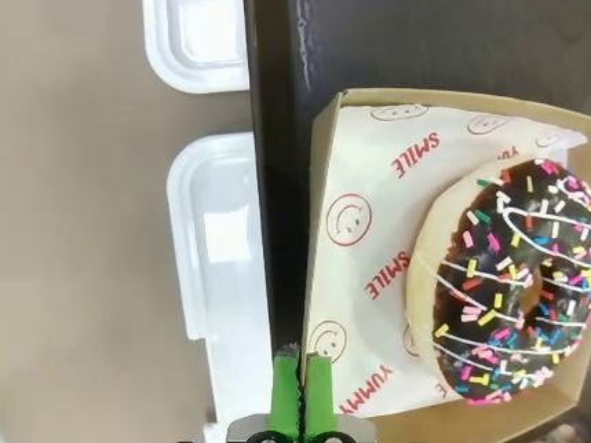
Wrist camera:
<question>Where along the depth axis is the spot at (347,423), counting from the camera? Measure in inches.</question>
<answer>roughly 4.5 in</answer>
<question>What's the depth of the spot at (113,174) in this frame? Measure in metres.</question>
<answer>roughly 0.423 m</answer>
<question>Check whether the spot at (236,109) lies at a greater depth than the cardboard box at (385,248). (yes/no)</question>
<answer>yes</answer>
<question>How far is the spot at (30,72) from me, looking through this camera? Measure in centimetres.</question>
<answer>roughly 39.5 cm</answer>
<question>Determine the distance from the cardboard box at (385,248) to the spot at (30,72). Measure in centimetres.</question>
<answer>roughly 38.7 cm</answer>
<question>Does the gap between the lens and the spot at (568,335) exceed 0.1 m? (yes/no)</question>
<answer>yes</answer>
